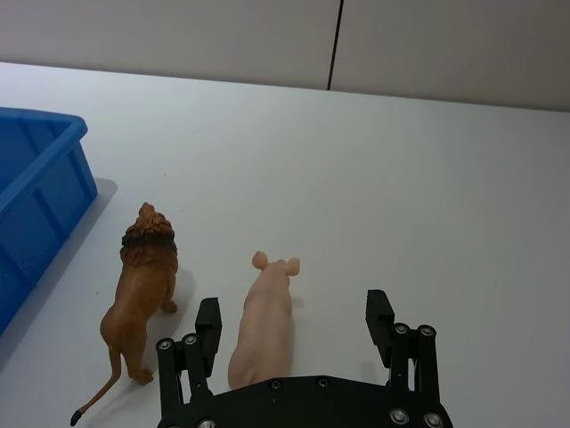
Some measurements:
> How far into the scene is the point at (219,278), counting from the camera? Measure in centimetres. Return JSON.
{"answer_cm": 26.8}
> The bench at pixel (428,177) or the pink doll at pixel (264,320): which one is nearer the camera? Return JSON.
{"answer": "pink doll"}
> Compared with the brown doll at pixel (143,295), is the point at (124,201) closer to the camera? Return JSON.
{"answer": false}
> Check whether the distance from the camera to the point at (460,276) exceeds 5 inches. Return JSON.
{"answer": true}
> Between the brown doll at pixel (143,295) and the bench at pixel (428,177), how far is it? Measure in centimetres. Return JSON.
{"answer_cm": 30.8}
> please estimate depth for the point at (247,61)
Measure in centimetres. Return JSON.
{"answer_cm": 49.1}
